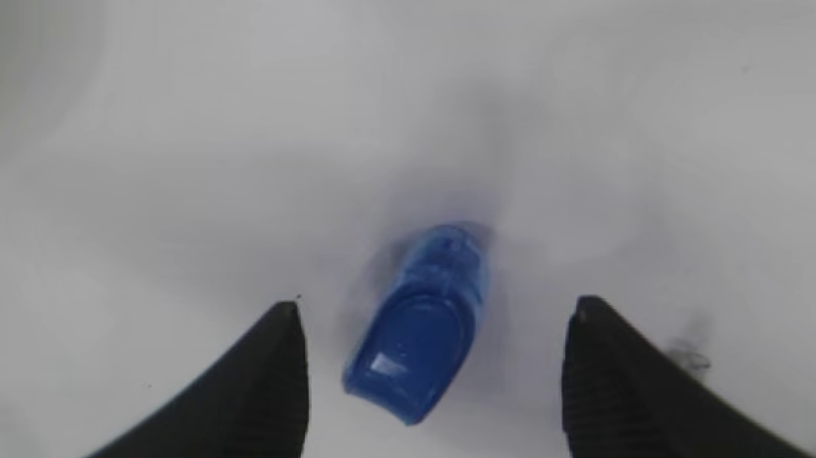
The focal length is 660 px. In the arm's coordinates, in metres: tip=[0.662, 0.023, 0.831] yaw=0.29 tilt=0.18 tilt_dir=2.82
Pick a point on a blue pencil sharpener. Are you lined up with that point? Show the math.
Blue pencil sharpener: at (422, 321)
Spot straight below the gripper: (432, 308)
Error right in the picture: about -0.003 m
Error up in the picture: about -0.002 m
Picture right, in the arm's axes = (cos(yaw), sin(yaw)) = (cos(0.29), sin(0.29)) = (0.958, 0.286)
Picture up, in the arm's axes = (-sin(yaw), cos(yaw)) = (-0.286, 0.958)
Move = error right * picture right + error up * picture up = -0.003 * (0.958, 0.286) + (-0.002) * (-0.286, 0.958) = (-0.002, -0.003) m
Goal = tip + move = (0.662, 0.023) + (-0.002, -0.003) = (0.660, 0.020) m
Length of the move = sqrt((-0.002)^2 + (-0.003)^2) = 0.004 m
Lined up (within 0.02 m)? 0.004 < 0.02, so yes
